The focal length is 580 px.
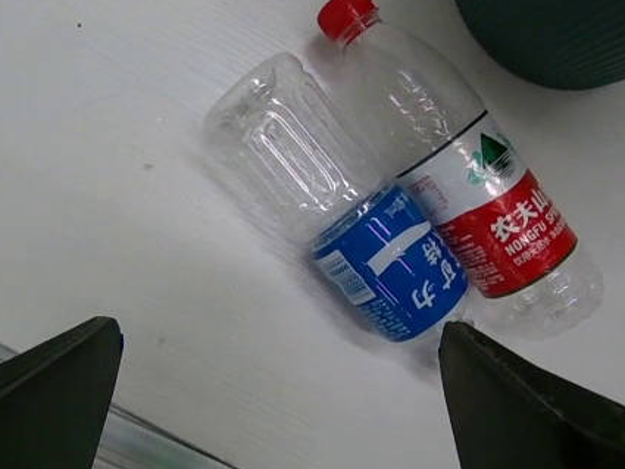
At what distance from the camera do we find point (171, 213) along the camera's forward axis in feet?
1.132

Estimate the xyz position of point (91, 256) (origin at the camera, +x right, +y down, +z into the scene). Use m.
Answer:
(-0.131, 0.013, 0.338)

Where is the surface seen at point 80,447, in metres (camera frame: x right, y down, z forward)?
(-0.051, 0.047, 0.122)

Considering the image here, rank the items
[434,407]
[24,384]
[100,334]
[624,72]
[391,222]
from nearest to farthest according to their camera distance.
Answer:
[24,384], [100,334], [391,222], [624,72], [434,407]

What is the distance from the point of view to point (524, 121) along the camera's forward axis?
0.378 meters

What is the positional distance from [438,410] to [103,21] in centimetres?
31.4

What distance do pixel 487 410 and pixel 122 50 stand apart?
0.310m

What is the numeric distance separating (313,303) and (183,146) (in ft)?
0.406

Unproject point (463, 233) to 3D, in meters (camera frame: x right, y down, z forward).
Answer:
(0.082, 0.000, 0.317)

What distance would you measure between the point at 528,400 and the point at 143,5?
33.1cm

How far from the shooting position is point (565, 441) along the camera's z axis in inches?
3.09

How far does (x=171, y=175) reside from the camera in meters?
0.346

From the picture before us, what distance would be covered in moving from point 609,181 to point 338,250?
0.204 meters

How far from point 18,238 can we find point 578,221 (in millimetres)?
350

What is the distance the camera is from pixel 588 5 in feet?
0.891

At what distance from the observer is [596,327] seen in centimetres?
38.1

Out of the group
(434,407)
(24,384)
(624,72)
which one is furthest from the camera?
(434,407)

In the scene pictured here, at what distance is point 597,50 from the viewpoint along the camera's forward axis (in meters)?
0.307

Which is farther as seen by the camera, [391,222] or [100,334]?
[391,222]

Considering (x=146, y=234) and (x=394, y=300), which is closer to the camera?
(x=394, y=300)

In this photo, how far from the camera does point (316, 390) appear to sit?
1.162 ft

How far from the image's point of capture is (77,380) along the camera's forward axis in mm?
120

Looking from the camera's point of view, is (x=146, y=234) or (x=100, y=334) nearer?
(x=100, y=334)
